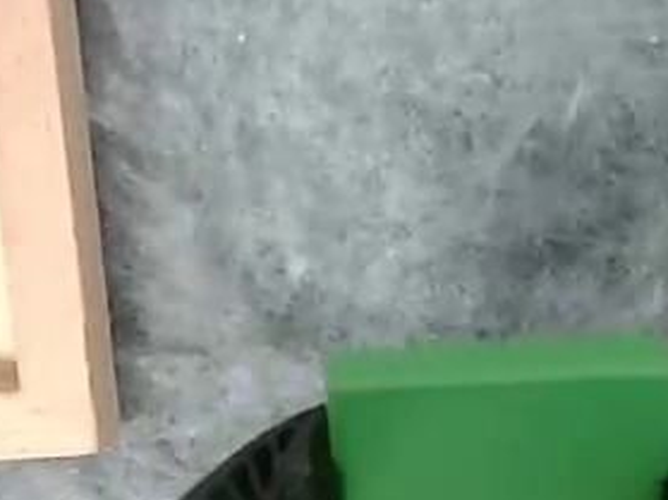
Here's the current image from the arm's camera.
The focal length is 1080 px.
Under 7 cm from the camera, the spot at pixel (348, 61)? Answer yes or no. No.
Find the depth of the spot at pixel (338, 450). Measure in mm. It's about 123 mm away.
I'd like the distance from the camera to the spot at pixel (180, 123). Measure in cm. Looks like 15.7 cm.
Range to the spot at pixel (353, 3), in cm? Somewhere near 15.1 cm.
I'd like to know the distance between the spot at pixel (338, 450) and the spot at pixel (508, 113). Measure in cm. approx 5.6 cm
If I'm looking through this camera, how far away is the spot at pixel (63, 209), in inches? The spot at pixel (63, 209) sits about 6.0 in away.
